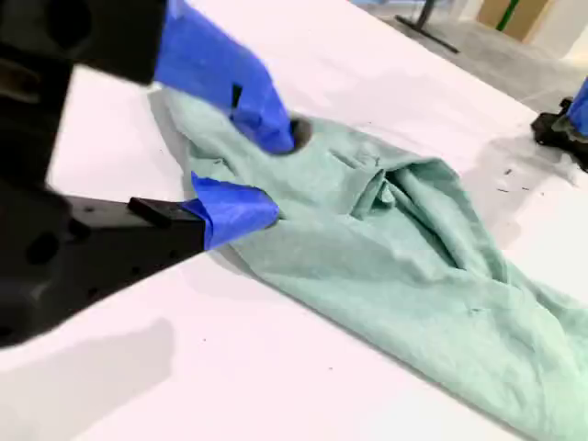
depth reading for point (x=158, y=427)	13 cm.
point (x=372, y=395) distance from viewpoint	15 cm.
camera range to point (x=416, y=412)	15 cm.
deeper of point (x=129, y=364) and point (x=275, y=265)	Point (x=275, y=265).
